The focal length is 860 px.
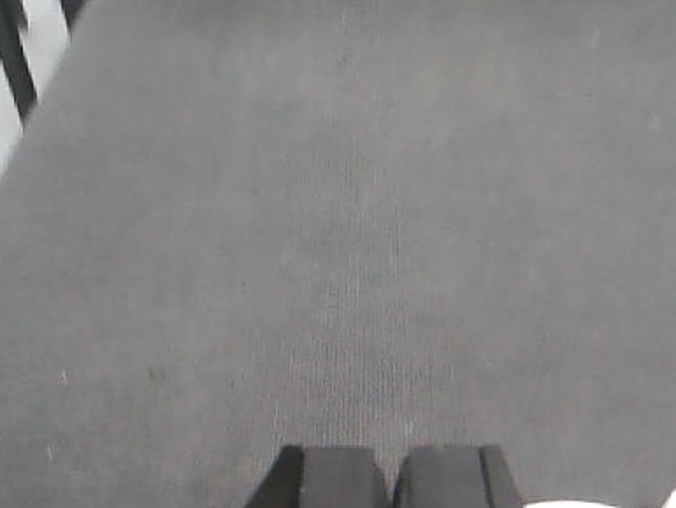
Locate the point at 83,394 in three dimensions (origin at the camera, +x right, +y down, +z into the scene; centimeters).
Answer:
(-12.4, 6.9, 43.2)

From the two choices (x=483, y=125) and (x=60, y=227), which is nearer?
(x=60, y=227)

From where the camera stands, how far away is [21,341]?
18.06 inches

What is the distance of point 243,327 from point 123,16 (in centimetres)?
35.0

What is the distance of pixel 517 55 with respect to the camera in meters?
0.643

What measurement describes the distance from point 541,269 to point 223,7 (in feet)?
1.193

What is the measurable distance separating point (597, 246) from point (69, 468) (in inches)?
12.03

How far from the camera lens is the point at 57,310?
47.3cm

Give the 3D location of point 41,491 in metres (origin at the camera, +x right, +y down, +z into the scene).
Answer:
(-0.132, 0.106, 0.396)

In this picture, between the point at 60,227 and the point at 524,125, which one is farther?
the point at 524,125

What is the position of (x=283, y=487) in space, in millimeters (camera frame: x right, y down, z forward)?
(-6, 27, 99)

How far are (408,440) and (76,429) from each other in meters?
0.157

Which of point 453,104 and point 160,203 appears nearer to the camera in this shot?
point 160,203

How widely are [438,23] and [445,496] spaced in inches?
24.46

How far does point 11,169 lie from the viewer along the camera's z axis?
0.562m

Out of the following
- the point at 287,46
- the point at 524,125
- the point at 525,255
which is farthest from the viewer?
the point at 287,46

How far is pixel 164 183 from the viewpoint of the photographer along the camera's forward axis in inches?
21.46

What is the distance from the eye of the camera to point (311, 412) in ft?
1.372

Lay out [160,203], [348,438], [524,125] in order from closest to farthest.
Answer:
[348,438] → [160,203] → [524,125]

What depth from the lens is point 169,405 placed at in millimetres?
425

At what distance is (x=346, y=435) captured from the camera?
40.8 cm

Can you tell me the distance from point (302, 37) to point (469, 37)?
128mm

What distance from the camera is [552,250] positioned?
49.4 centimetres
